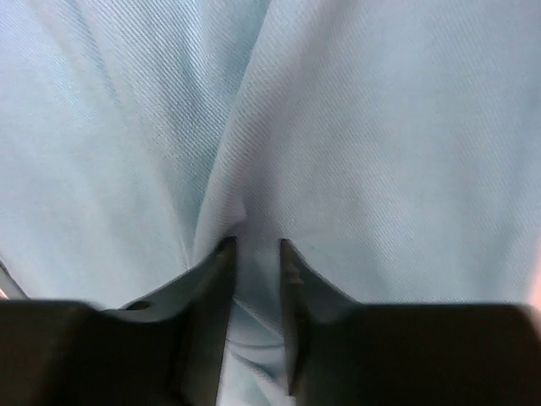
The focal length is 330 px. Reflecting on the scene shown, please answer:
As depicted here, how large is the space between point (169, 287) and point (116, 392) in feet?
0.164

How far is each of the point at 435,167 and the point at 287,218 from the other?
6.6 centimetres

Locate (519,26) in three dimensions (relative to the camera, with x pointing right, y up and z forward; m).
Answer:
(0.080, 0.058, 0.105)

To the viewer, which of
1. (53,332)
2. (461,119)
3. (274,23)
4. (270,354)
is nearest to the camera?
(53,332)

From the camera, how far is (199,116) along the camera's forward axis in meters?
0.126

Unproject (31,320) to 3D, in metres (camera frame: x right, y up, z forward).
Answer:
(-0.023, -0.011, 0.032)

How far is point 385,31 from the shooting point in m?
0.110

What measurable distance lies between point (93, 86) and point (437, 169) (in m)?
0.142

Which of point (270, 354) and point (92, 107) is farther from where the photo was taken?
point (270, 354)

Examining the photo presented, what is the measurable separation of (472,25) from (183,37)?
0.096 metres

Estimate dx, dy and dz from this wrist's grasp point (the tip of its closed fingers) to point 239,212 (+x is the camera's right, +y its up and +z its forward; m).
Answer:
(-0.007, 0.015, -0.004)

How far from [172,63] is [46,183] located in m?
0.091

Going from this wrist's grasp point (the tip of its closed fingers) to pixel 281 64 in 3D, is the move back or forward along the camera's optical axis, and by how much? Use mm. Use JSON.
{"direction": "back", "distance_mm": 40}

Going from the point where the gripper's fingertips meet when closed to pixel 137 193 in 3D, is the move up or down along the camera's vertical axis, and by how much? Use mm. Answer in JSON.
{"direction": "up", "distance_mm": 23}

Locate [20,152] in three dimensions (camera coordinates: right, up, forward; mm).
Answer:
(-110, 24, 144)

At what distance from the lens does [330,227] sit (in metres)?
0.152

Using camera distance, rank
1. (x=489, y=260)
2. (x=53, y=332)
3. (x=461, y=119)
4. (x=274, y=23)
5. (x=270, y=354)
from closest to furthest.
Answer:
(x=53, y=332) < (x=274, y=23) < (x=461, y=119) < (x=489, y=260) < (x=270, y=354)

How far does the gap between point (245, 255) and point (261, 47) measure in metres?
0.091

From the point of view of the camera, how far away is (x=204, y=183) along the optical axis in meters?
0.141

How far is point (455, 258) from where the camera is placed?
6.21 inches

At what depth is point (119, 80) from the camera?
0.120 metres

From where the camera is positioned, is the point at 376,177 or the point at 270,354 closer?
the point at 376,177

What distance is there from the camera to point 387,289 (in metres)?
0.167

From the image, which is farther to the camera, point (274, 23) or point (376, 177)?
point (376, 177)

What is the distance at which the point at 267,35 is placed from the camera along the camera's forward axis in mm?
105

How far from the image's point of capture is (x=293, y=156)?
0.134m

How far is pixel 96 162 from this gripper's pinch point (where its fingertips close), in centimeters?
8.2
